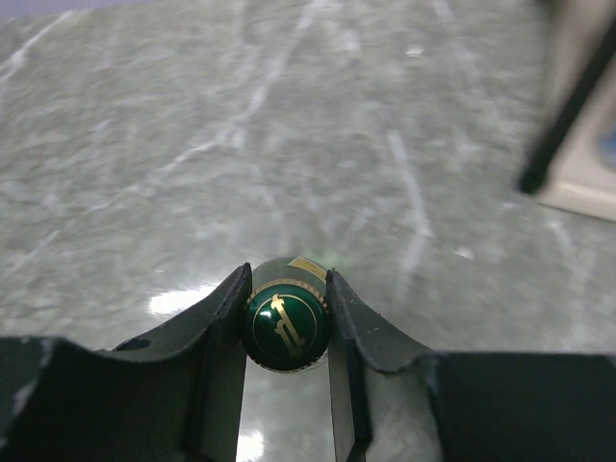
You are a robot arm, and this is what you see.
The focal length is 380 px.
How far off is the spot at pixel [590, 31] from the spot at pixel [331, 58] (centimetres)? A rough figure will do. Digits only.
24
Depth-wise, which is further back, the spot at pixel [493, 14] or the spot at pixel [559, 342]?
spot at pixel [493, 14]
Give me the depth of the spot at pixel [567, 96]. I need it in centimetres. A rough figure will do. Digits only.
29
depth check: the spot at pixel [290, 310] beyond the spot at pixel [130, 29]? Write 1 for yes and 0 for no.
0
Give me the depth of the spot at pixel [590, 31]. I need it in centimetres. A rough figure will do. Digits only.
34
